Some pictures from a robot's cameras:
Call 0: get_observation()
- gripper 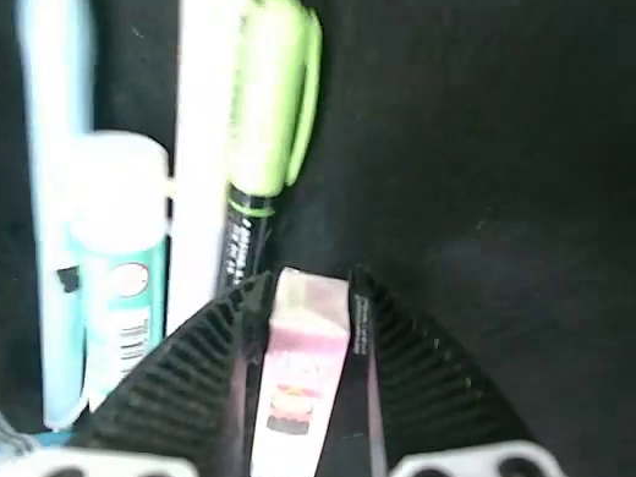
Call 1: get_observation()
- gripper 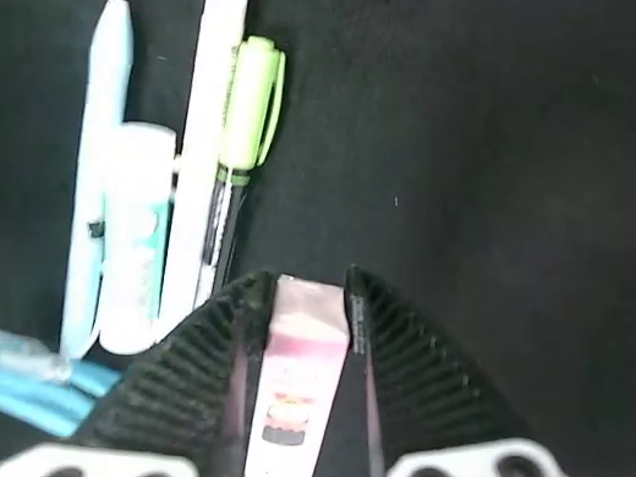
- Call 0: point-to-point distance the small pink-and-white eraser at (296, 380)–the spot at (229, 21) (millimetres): 81
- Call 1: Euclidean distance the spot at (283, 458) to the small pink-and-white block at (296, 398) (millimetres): 20
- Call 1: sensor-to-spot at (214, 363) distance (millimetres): 103
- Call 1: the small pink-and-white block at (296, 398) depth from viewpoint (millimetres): 132
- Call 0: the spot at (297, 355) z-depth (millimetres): 127
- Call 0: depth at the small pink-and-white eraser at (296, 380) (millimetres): 131
